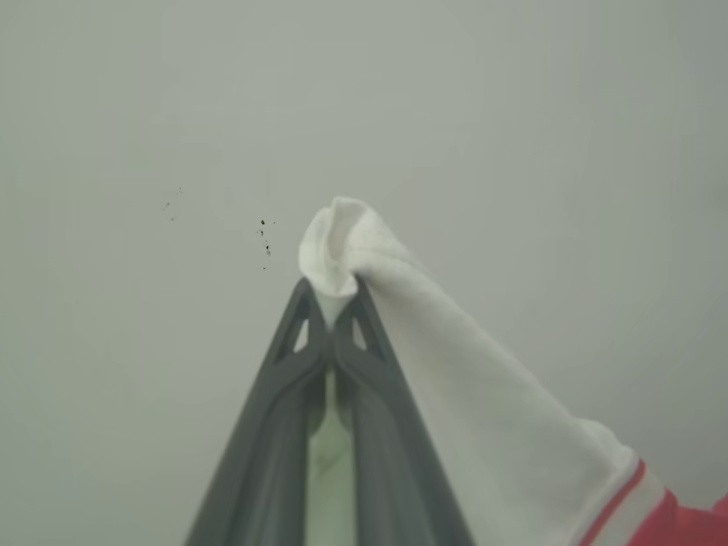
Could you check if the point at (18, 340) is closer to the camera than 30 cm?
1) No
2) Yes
1)
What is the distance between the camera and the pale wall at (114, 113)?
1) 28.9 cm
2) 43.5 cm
2)
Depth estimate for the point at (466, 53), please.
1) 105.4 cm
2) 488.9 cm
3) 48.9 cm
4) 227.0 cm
3)
